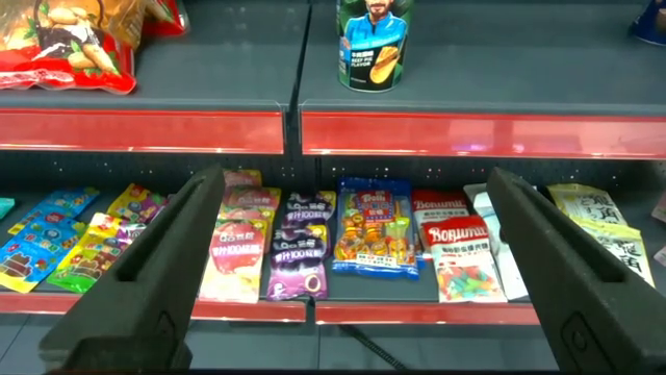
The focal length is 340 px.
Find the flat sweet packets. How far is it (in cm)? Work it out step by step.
Location: (376, 245)
Edge pixels: (338, 225), (415, 231)
Apparent span = √((415 − 338)² + (231 − 225)²) = 77 px
True span ≈ 15.1 cm
Distance from the camera = focal length × true span / apparent span = 340 × 15.1 / 77 = 66.7 cm
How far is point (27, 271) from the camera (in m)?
0.660
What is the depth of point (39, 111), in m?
0.323
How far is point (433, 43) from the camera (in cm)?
41.7
